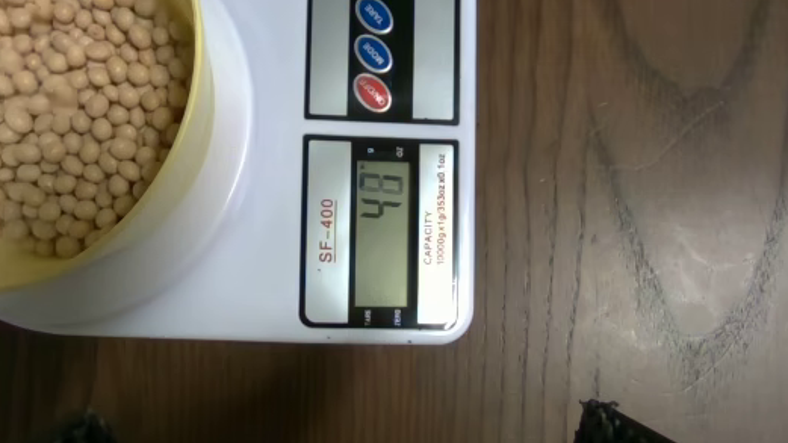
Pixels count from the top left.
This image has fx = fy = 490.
Question: Looking at the picture, is the scale @ 310,248 down or up from the display? Just say which.
Answer: Down

Question: Does the display come in narrower than 4 cm? (Y/N)
Answer: Y

